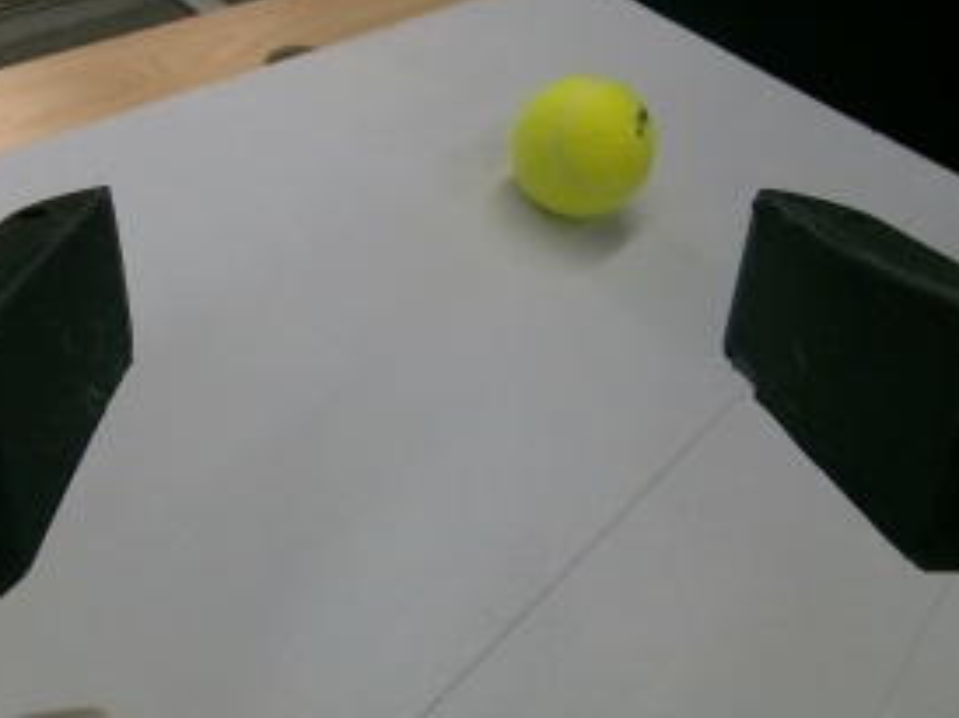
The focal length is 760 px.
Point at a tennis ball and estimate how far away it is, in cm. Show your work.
Pixel: (586, 124)
Edge pixels: (516, 145), (656, 145)
Apparent size = 656 − 516 = 140 px
True size ≈ 6.3 cm
Depth = focal length × true size ÷ apparent size = 760 × 6.3 ÷ 140 = 34.2 cm
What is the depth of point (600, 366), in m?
0.315
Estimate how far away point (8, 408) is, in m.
0.073
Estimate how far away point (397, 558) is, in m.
0.247
